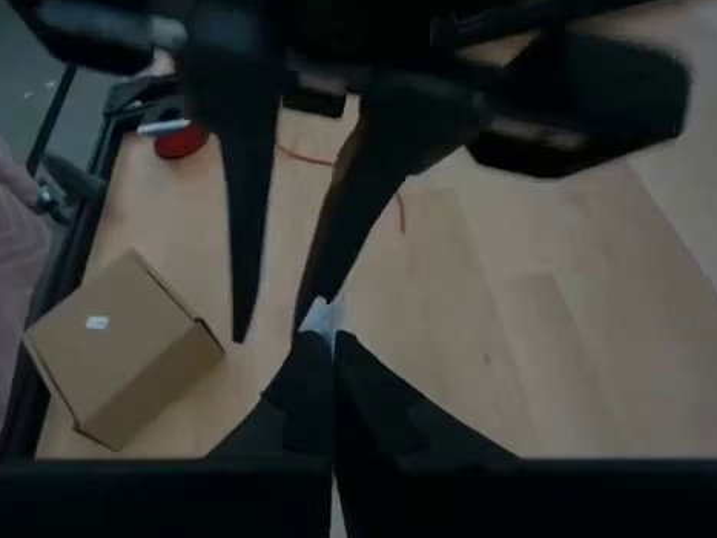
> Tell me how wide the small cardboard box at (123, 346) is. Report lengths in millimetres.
98 mm
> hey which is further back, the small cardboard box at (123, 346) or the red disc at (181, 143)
The red disc
